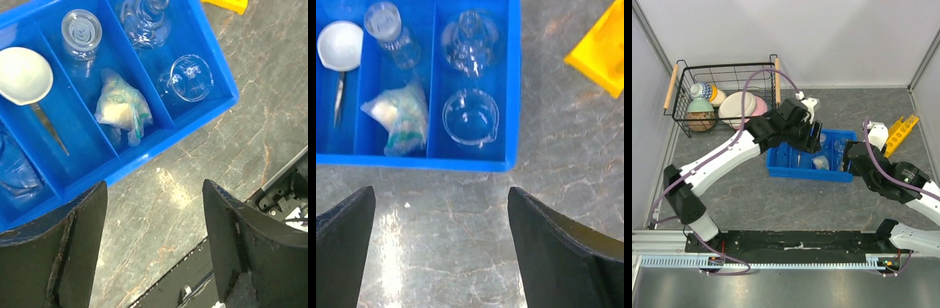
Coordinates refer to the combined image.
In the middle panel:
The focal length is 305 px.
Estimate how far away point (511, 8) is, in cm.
30.6
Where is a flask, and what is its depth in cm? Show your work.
Pixel: (469, 40)
Edge pixels: (450, 64), (494, 21)
Span in pixels = √((494 − 450)² + (64 − 21)²) = 62 px
Actual span ≈ 6.7 cm
Depth = focal length × actual span ÷ span in pixels = 305 × 6.7 ÷ 62 = 33.0 cm
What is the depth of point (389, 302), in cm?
37.7
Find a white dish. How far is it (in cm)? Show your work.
Pixel: (340, 45)
Edge pixels: (339, 21), (339, 72)
Span in pixels = 72 − 21 = 51 px
Actual span ≈ 6.7 cm
Depth = focal length × actual span ÷ span in pixels = 305 × 6.7 ÷ 51 = 40.1 cm
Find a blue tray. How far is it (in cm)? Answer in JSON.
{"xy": [368, 161], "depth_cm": 30.9}
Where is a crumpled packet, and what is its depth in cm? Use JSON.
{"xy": [397, 113], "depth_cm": 35.0}
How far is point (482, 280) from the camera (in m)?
0.364
